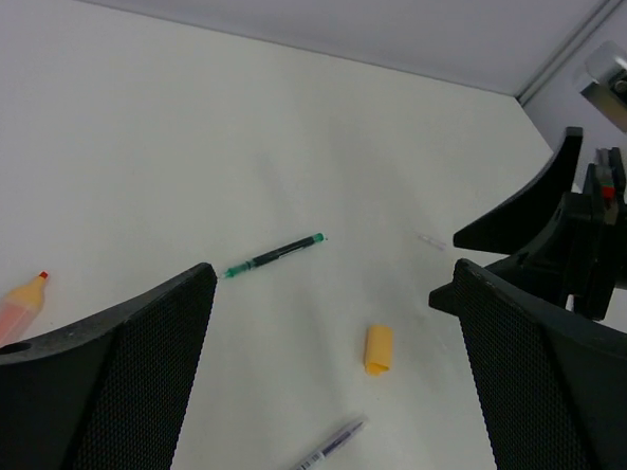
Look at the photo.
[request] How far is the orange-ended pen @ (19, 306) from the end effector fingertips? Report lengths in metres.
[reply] 0.267
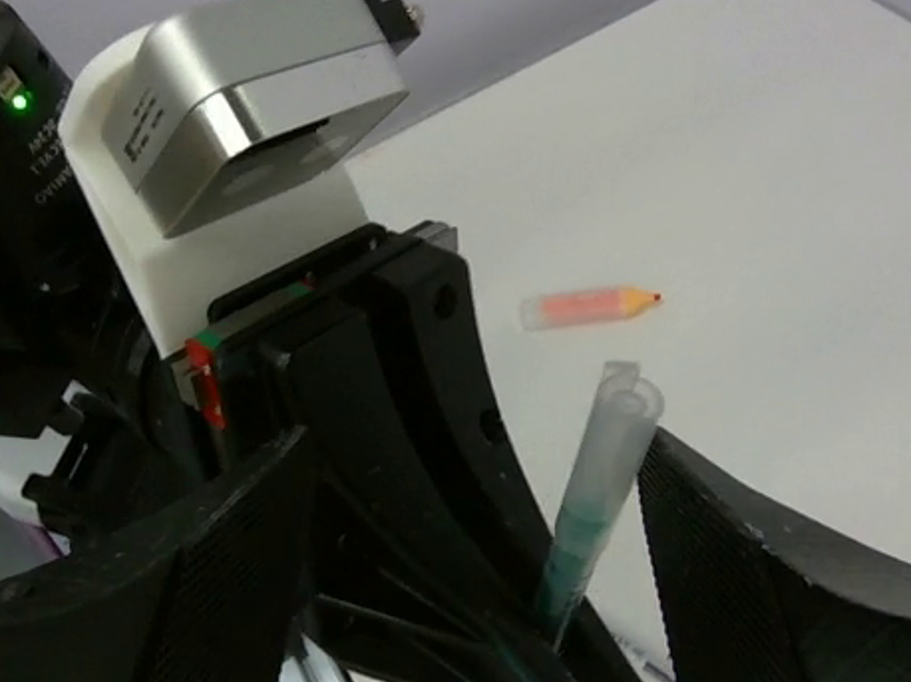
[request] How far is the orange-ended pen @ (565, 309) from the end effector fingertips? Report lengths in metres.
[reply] 0.427
